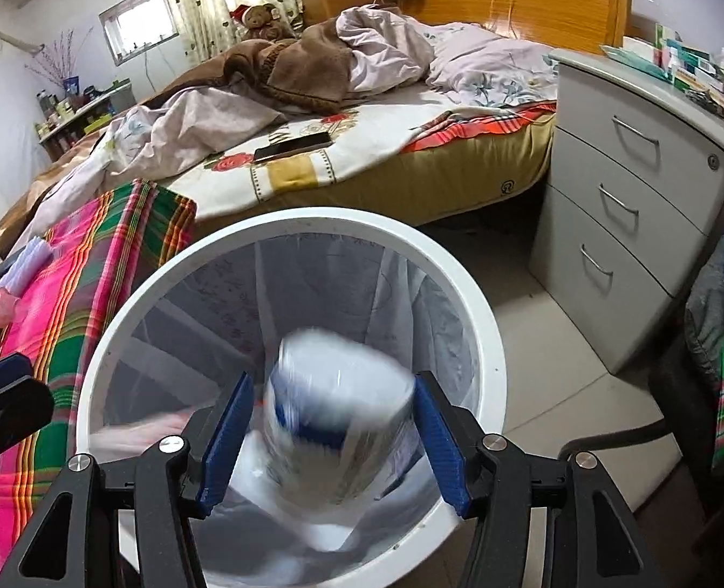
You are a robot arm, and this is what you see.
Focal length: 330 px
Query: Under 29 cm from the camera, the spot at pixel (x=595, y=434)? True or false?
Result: False.
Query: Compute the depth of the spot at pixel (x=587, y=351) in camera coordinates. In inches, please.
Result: 25.6
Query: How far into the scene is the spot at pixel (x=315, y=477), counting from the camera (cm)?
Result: 9.6
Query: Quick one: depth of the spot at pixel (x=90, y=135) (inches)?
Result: 45.8
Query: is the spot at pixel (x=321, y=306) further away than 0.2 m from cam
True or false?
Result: True.
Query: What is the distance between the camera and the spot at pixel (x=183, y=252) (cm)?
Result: 22.1
